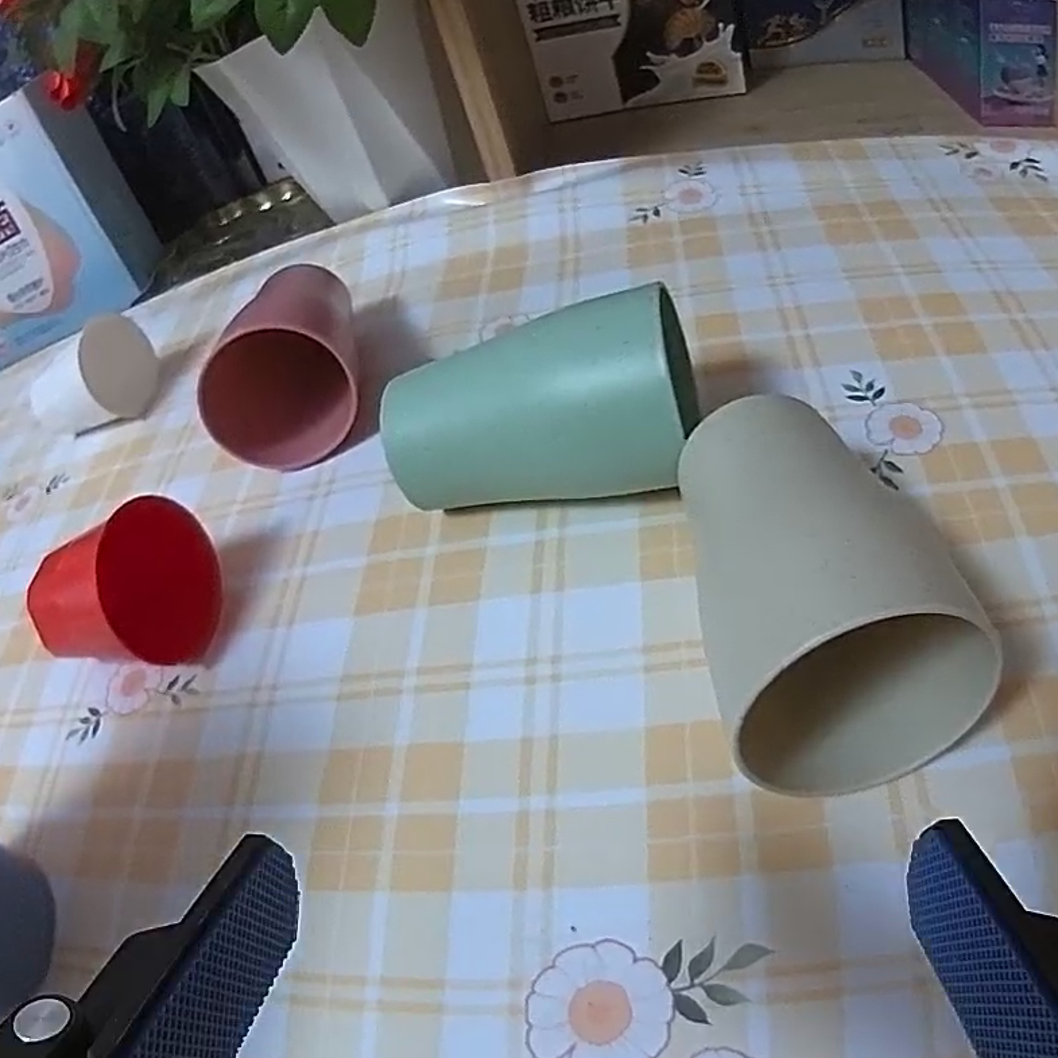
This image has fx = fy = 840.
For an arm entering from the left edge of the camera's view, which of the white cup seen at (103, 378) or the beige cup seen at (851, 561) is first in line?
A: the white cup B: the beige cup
A
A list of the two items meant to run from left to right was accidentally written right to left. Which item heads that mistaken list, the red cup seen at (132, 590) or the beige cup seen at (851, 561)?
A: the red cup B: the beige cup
B
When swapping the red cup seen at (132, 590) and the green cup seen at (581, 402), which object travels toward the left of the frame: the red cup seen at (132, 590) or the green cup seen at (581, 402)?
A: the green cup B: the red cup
A
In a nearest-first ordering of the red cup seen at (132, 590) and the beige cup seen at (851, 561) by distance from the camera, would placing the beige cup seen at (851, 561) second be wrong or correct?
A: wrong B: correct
A
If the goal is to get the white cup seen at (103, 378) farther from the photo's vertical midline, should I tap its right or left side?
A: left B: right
B
